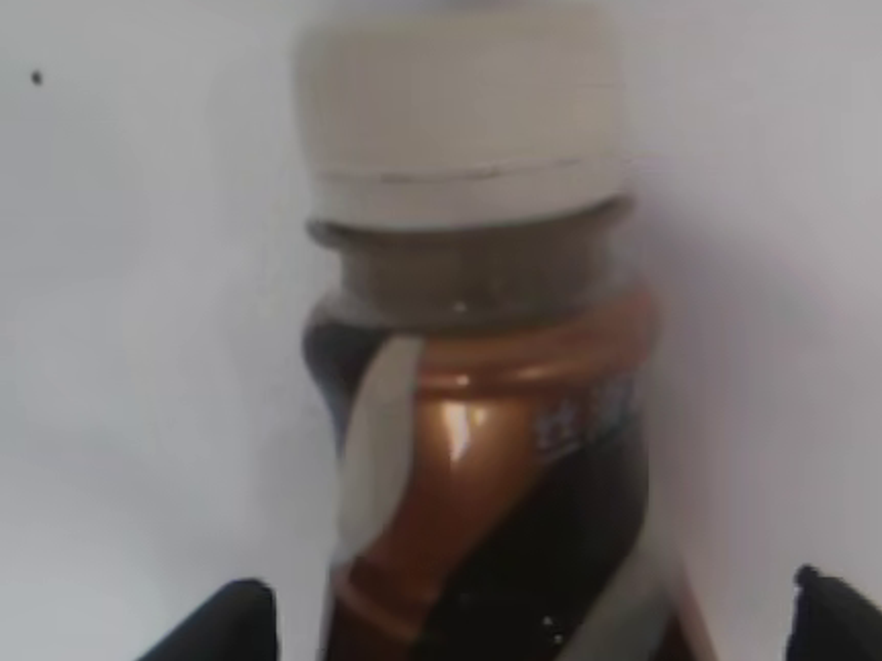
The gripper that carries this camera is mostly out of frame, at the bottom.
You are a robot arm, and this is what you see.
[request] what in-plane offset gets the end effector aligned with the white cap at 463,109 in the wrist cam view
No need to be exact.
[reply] Left by 7 millimeters, up by 64 millimeters.
